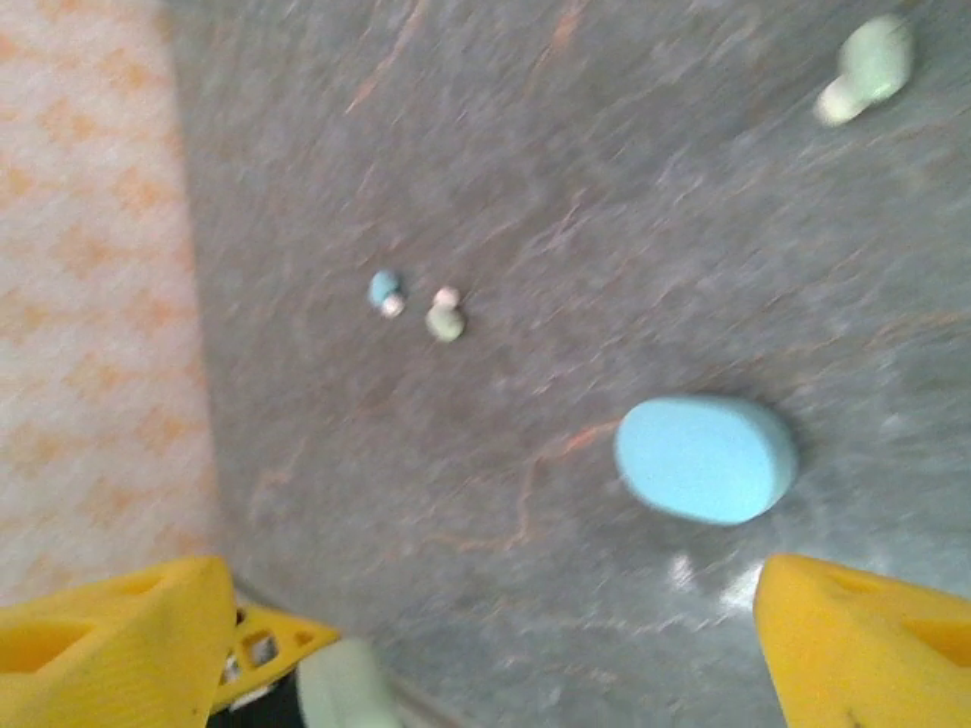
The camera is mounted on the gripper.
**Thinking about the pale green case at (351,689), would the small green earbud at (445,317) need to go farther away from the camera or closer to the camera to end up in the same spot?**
Closer.

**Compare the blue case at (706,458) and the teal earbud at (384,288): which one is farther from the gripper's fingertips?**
The teal earbud.

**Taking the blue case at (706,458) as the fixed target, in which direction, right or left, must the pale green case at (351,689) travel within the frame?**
Right.

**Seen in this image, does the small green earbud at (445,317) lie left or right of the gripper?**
Left.

